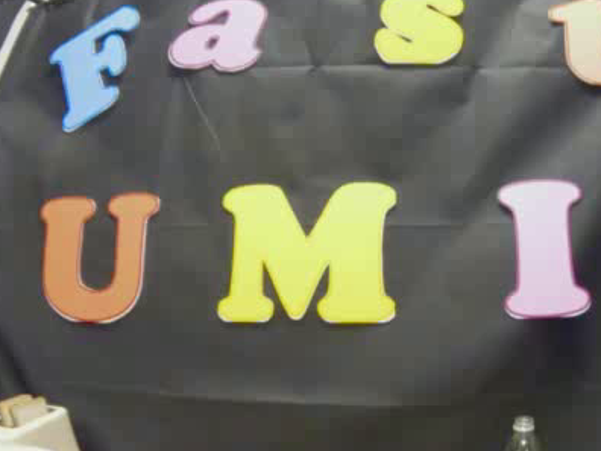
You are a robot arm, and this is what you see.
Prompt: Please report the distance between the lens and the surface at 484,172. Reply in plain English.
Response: Depth: 92.3 cm.

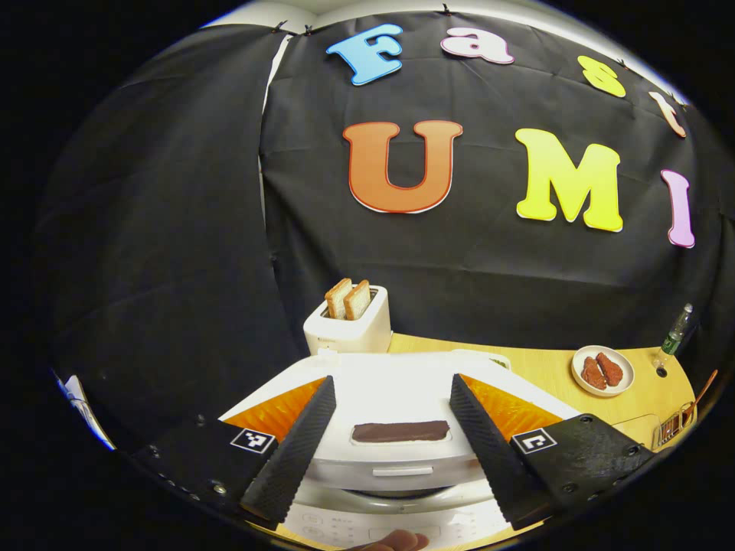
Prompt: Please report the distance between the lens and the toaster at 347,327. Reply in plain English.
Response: Depth: 40.4 cm.

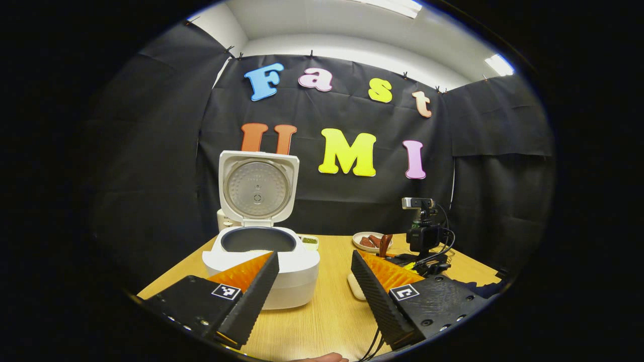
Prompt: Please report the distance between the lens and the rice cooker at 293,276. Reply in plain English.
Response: Depth: 20.7 cm.

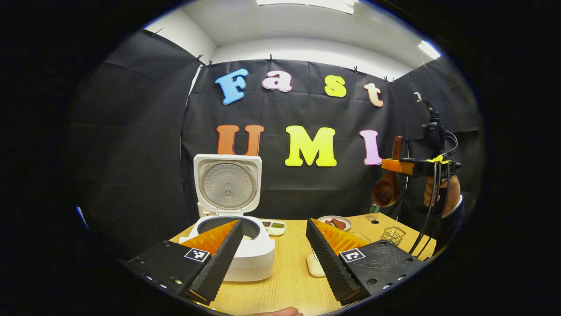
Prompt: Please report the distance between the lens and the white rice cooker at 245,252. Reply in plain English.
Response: Depth: 21.1 cm.

